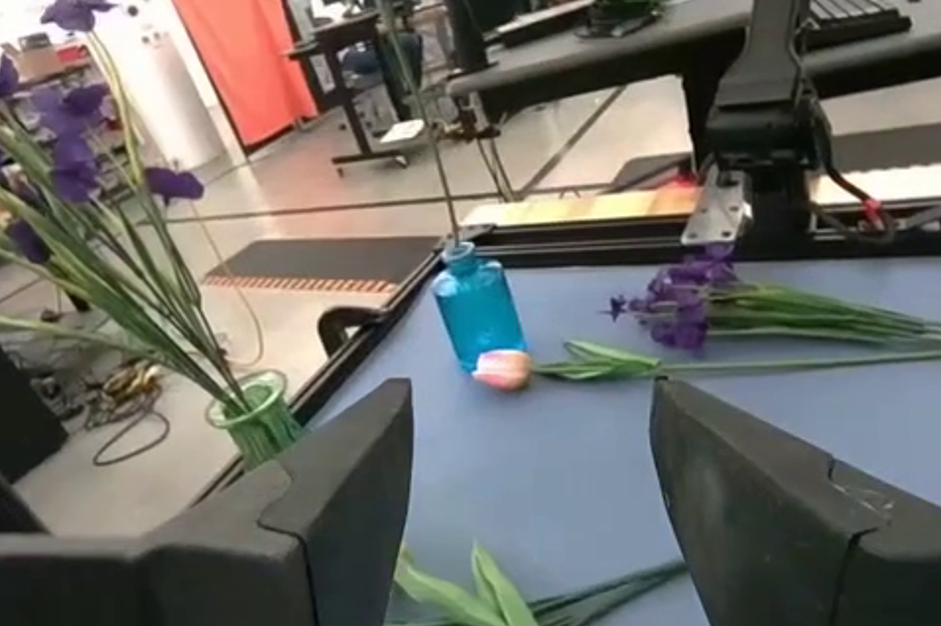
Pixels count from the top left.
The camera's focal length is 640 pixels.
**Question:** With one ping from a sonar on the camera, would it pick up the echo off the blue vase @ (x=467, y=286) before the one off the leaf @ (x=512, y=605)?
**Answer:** No

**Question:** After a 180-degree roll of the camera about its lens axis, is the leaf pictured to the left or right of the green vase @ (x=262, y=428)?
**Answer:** Left

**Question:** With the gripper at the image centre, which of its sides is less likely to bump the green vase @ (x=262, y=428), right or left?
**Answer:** Right

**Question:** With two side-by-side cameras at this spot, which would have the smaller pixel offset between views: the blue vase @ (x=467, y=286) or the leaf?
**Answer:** The blue vase

